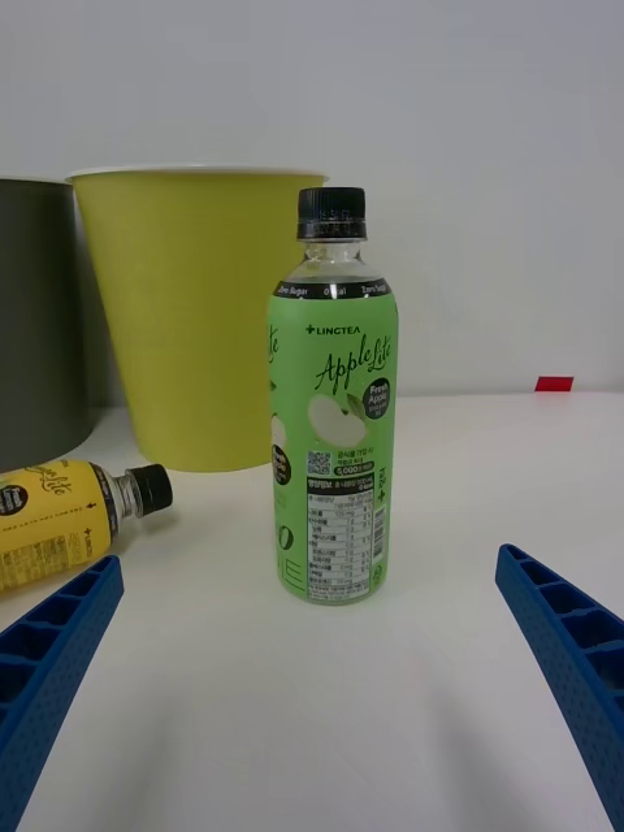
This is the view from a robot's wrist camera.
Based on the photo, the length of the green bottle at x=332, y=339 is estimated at 0.204 metres.
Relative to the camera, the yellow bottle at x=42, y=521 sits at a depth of 0.272 metres.
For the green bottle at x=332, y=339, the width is 0.059 metres.
